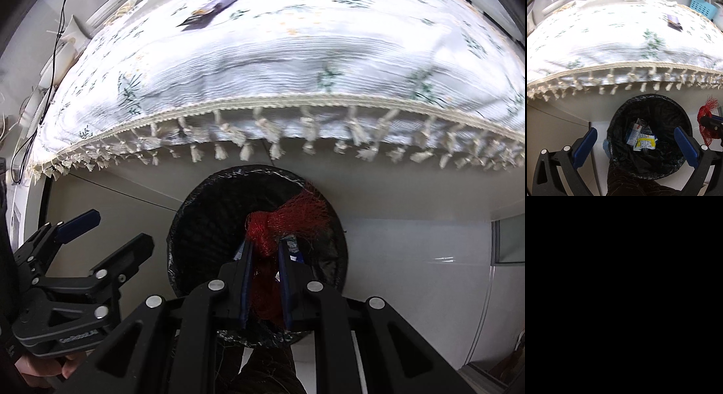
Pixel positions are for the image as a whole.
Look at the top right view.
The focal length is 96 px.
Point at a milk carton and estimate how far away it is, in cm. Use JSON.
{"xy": [633, 134], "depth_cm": 44.8}
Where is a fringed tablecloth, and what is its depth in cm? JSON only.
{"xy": [620, 46], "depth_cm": 10.1}
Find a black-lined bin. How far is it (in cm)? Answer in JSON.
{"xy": [664, 119], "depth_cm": 40.3}
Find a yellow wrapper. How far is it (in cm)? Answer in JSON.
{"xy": [645, 142], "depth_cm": 43.6}
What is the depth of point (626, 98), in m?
0.332
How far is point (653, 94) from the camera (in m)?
0.308
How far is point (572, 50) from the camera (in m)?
0.092
